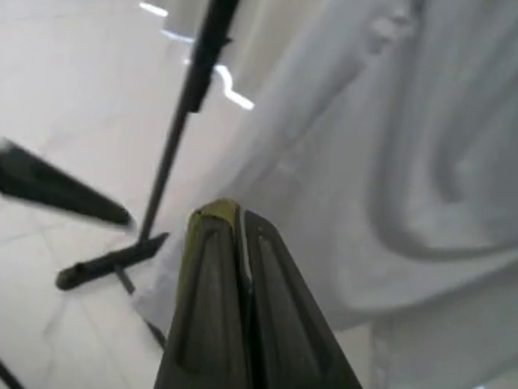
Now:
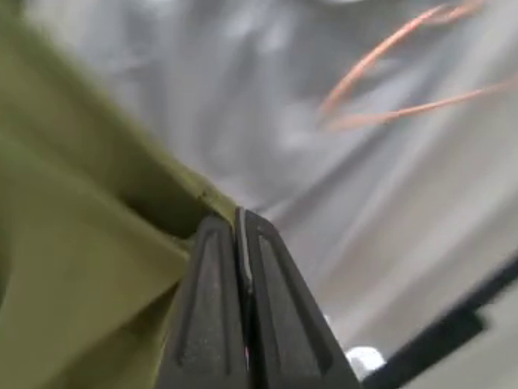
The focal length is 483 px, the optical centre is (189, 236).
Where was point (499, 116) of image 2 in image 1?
out of view
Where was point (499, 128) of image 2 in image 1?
out of view
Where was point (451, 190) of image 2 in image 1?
out of view
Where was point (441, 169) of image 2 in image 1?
out of view
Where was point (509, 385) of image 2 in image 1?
out of view
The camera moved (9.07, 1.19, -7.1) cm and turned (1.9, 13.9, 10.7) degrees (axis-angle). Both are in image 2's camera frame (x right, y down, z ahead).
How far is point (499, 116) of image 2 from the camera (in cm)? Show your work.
Match in image 1: out of view, so can't triangulate
Estimated depth: about 89.7 cm
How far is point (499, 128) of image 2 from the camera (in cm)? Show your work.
Match in image 1: out of view, so can't triangulate
Estimated depth: about 90.5 cm
